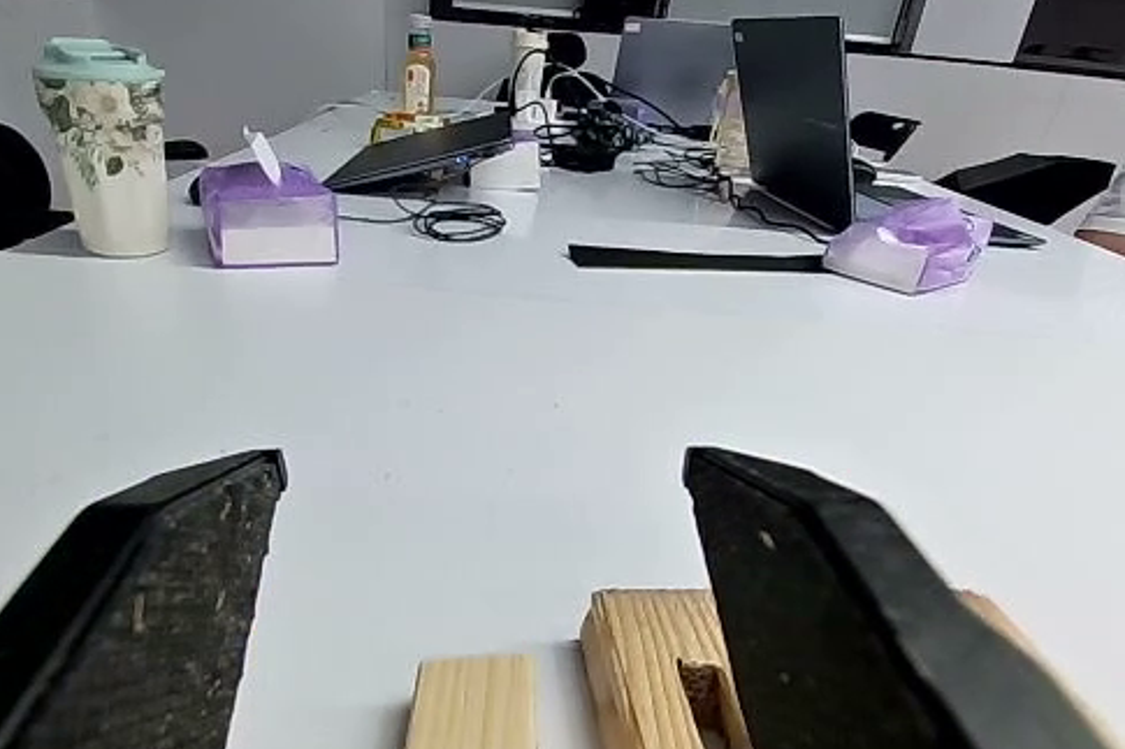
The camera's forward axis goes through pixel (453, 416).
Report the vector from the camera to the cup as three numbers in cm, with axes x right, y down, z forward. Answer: (-26.8, -20.5, 52.5)
